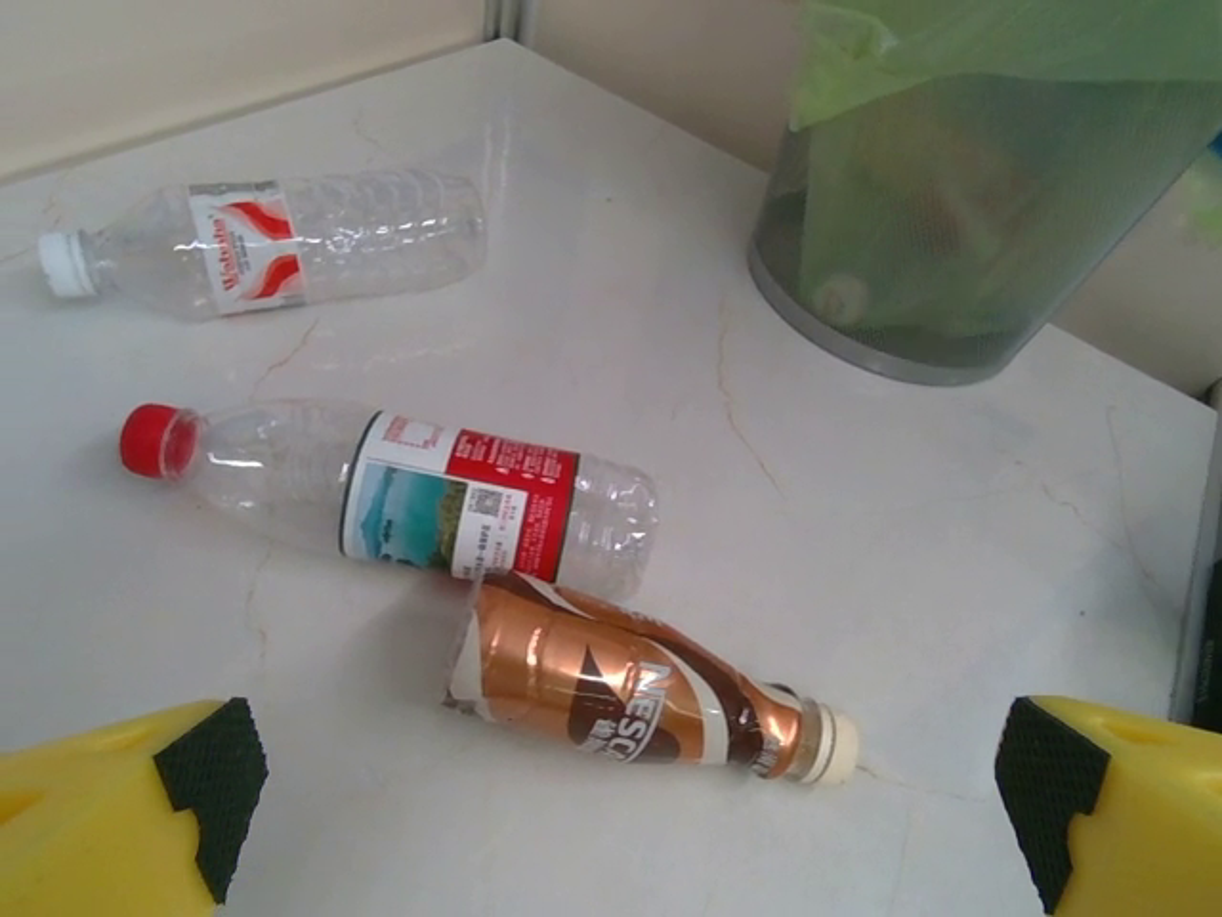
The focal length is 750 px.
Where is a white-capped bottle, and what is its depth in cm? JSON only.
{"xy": [268, 243], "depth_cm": 39.0}
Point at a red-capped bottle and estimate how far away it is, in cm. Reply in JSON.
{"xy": [422, 501], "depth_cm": 30.3}
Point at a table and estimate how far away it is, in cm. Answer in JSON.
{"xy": [917, 554], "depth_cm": 40.4}
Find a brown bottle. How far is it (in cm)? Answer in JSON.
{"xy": [631, 688], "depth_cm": 26.5}
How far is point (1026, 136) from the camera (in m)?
0.38
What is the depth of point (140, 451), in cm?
31.0
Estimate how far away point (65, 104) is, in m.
0.49
